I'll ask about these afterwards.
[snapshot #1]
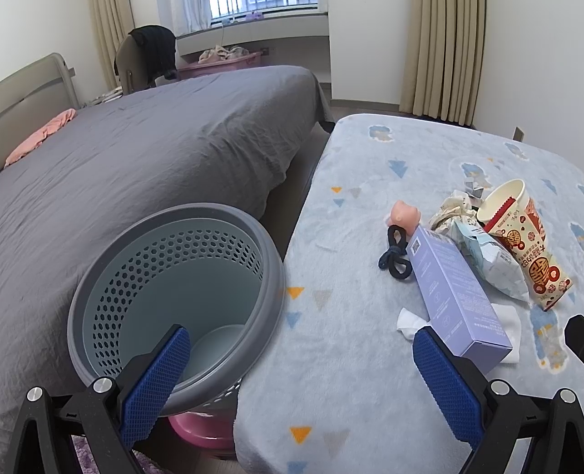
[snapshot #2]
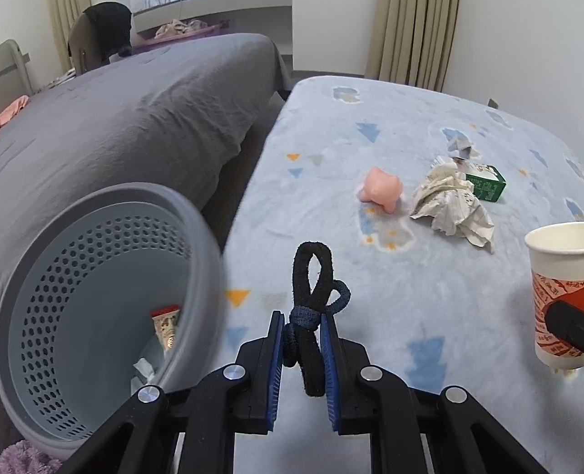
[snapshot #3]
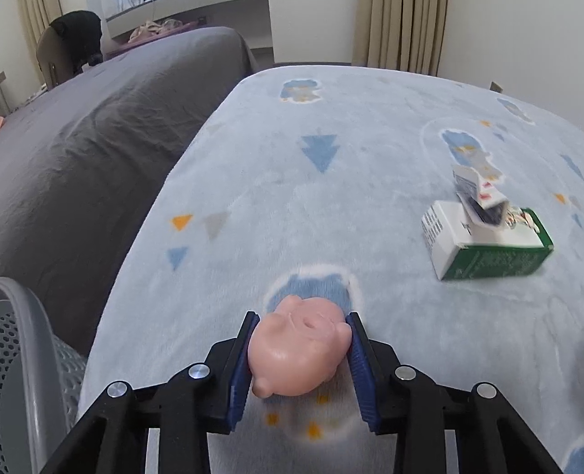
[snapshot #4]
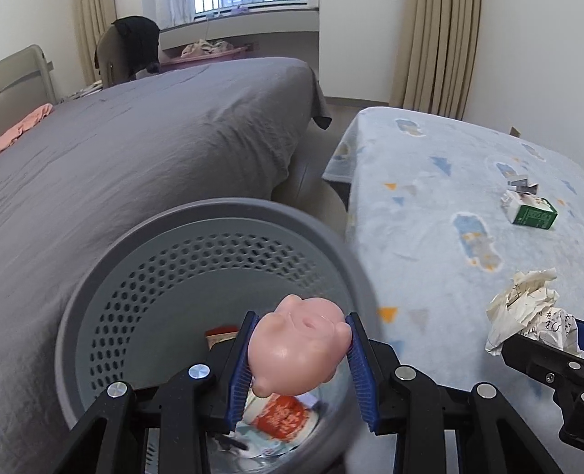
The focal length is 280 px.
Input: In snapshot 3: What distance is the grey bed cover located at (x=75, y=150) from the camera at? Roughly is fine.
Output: ~31 cm
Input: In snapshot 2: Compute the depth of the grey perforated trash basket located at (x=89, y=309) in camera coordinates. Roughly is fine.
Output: ~29 cm
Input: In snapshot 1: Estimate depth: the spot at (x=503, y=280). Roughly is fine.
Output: ~21 cm
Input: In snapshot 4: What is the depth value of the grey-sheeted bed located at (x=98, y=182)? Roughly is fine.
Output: ~31 cm
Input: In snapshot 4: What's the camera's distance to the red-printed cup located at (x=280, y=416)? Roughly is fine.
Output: ~26 cm
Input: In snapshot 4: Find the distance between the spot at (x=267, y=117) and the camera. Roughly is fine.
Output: ~62 cm
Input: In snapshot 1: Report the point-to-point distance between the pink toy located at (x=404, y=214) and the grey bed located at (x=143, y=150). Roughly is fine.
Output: ~52 cm
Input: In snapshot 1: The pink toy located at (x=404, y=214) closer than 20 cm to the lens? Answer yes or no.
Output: no
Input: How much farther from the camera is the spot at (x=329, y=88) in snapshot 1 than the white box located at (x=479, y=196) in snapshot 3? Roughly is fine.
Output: 212 cm
